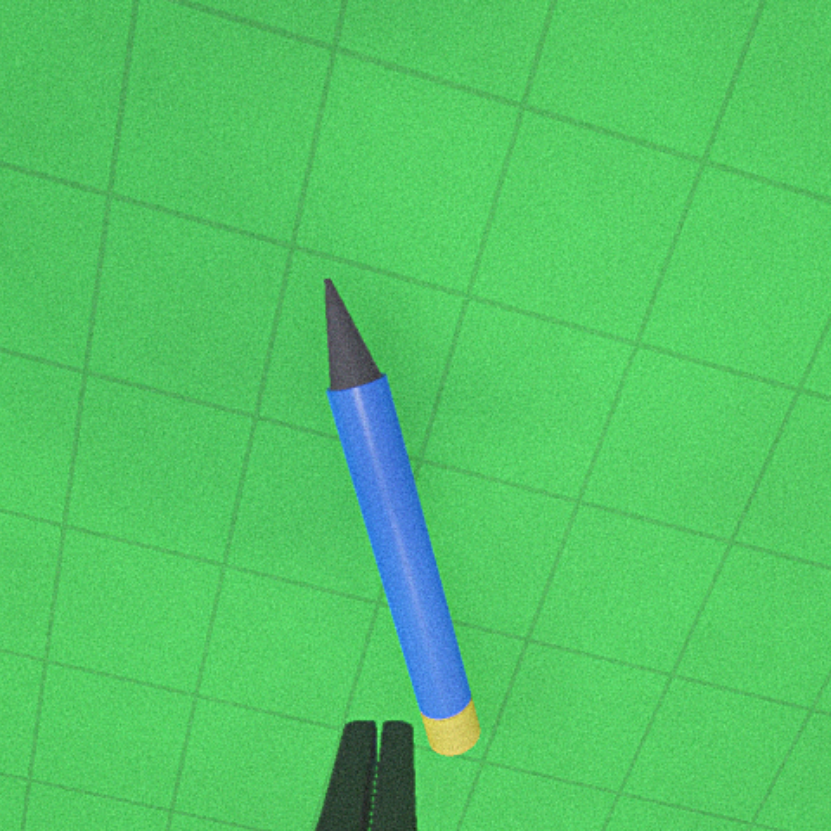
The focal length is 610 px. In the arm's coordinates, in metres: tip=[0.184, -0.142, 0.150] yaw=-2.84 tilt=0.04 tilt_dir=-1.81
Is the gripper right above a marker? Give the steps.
Marker: pixel (397, 532)
Where the gripper would land: (394, 579)
Offset right in the picture ≈ 0.001 m
Offset up in the picture ≈ 0.013 m
Picture right, in the arm's axes = (cos(yaw), sin(yaw)) = (cos(-2.84), sin(-2.84)) = (-0.955, -0.297)
Picture up, in the arm's axes = (-sin(yaw), cos(yaw)) = (0.297, -0.955)
Move = offset right × picture right + offset up × picture up = 0.001 × (-0.955, -0.297) + 0.013 × (0.297, -0.955) = (0.003, -0.013) m
Goal = tip + move = (0.184, -0.142) + (0.003, -0.013) = (0.187, -0.155) m
Distance to move = √(0.003² + (-0.013)²) = 0.013 m
Lined up (within 0.02 m)? 0.013 < 0.02, so yes
